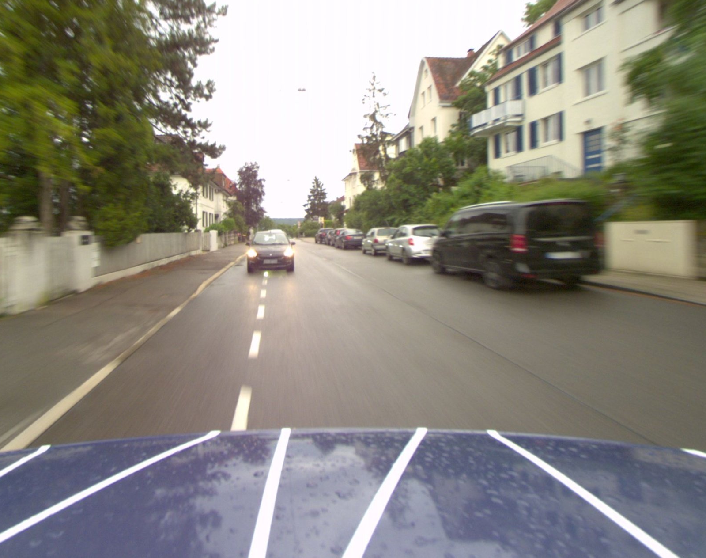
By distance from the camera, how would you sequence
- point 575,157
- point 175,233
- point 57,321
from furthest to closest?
1. point 575,157
2. point 175,233
3. point 57,321

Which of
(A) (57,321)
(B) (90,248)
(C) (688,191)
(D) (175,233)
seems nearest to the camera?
(A) (57,321)

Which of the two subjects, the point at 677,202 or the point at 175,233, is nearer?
the point at 677,202

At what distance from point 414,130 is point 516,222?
33619 mm

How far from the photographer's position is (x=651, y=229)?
10613mm

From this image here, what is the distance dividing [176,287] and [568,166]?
18.8 m

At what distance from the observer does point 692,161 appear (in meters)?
9.60

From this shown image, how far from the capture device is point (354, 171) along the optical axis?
219 feet

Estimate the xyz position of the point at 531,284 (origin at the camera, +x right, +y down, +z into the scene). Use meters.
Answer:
(3.33, 0.04, 8.57)

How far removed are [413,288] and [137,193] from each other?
293 inches

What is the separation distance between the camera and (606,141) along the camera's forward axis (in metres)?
18.6

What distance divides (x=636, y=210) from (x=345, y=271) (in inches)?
325

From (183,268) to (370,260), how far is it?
798 centimetres

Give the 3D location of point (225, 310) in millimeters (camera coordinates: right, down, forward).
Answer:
(-2624, 640, 7937)

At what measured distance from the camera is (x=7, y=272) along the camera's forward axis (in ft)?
19.5

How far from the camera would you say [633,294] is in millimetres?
8711

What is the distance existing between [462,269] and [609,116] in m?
12.5

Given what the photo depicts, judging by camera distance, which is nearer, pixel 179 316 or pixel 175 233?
pixel 179 316

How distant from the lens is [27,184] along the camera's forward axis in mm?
9292

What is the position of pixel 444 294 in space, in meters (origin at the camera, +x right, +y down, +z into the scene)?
(1.89, 0.28, 9.43)

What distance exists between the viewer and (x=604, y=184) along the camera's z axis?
654 inches

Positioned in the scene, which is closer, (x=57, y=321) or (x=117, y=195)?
(x=57, y=321)

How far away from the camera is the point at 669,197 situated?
9910 millimetres
